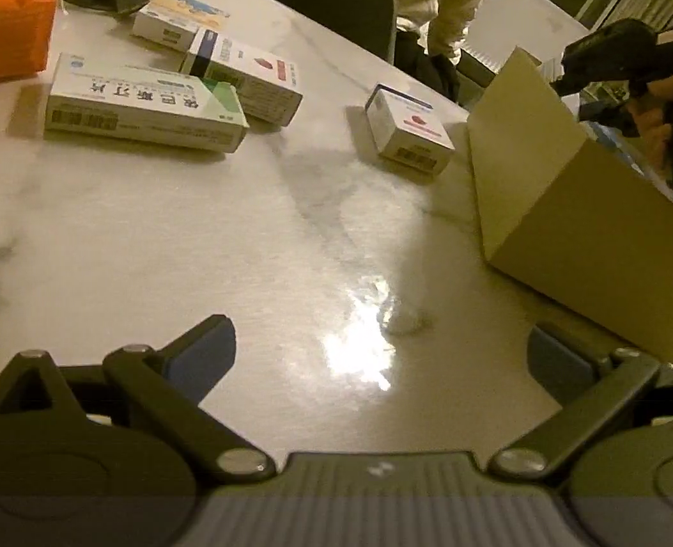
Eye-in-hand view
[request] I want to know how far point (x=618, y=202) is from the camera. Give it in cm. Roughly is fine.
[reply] 26 cm from the camera.
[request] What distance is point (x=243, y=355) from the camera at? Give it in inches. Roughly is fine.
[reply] Its depth is about 7 in.
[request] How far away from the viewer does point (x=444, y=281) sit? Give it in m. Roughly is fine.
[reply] Roughly 0.29 m from the viewpoint.
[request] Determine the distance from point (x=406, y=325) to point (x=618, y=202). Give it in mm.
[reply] That's roughly 161 mm.
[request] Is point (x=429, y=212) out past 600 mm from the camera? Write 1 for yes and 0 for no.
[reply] 0
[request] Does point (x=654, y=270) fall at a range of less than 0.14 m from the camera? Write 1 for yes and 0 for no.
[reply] 0
